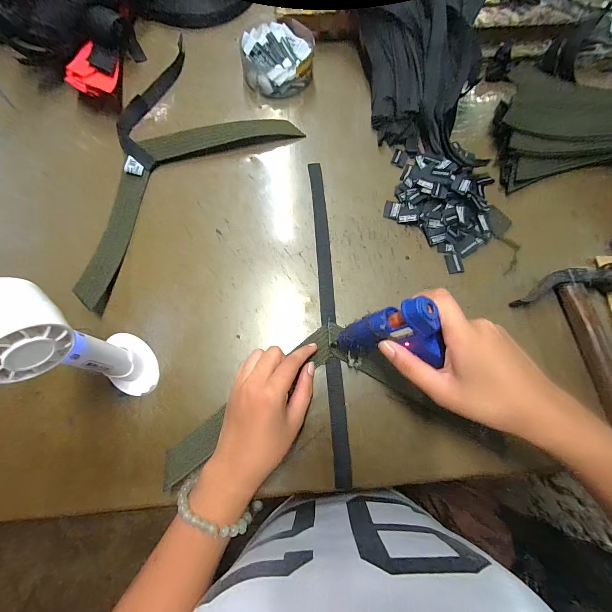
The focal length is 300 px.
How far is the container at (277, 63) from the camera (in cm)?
41.0
